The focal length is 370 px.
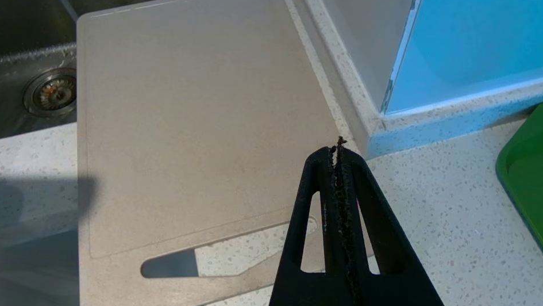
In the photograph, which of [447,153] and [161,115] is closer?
[447,153]

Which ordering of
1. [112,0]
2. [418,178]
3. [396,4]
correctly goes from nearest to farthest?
[396,4] → [418,178] → [112,0]

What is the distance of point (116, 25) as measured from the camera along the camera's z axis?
458 mm

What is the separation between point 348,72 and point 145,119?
0.207 meters

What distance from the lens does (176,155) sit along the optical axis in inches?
14.18

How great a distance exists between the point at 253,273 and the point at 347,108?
175mm

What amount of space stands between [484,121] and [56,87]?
2.352 feet

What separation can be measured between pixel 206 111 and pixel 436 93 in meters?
0.221

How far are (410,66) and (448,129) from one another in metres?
0.104

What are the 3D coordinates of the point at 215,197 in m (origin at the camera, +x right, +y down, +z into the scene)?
(-0.050, 0.040, 0.334)

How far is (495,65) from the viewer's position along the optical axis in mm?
302

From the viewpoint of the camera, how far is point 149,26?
0.454 meters

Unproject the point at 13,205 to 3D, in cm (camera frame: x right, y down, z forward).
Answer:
(-23.3, 4.8, 34.7)

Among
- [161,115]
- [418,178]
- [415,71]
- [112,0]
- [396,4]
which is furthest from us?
[112,0]

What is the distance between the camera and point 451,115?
324 mm

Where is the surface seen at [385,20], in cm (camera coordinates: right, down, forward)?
(8.2, -9.6, 26.7)

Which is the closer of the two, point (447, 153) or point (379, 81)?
point (379, 81)

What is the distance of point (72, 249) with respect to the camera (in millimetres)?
407

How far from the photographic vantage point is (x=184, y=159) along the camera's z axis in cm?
35.7

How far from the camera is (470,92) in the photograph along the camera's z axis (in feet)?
1.062

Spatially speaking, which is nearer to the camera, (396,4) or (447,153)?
(396,4)

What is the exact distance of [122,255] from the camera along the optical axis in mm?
312

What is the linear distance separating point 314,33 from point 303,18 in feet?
0.129
